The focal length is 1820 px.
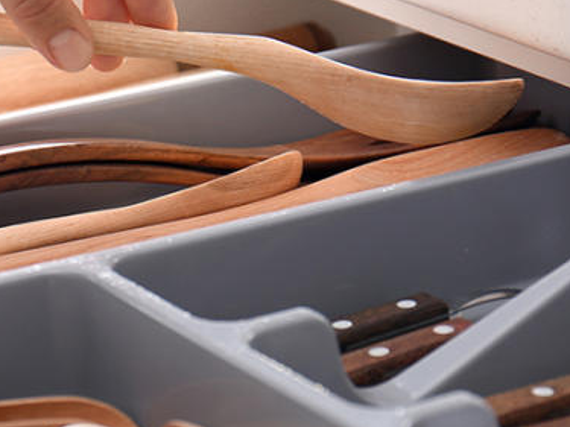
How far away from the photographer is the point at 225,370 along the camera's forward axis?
61 cm

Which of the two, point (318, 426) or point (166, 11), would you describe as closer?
point (318, 426)

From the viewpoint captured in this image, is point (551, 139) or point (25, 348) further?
point (551, 139)

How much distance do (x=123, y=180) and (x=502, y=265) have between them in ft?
0.57

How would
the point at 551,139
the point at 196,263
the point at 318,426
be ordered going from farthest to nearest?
the point at 551,139 → the point at 196,263 → the point at 318,426

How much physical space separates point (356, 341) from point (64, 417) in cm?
15

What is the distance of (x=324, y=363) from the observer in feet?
2.14

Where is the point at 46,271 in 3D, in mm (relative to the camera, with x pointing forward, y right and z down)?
(678, -89, 22)

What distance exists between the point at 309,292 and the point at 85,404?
15 cm

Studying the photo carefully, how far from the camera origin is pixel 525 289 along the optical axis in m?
0.77

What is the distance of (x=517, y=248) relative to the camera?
0.80 meters

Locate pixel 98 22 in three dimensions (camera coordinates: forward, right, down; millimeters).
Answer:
(798, -82, -85)

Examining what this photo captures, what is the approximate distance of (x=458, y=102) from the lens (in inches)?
32.9

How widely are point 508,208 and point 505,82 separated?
0.26 feet

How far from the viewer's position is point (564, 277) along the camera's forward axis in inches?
27.7

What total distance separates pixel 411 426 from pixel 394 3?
32cm

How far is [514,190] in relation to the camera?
79cm

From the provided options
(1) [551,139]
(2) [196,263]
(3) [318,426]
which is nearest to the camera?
(3) [318,426]

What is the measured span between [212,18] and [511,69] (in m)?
0.19

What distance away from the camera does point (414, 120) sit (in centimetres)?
84

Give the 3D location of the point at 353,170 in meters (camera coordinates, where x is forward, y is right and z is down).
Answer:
(0.82, 0.03, -0.02)

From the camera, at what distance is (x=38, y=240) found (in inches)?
30.0
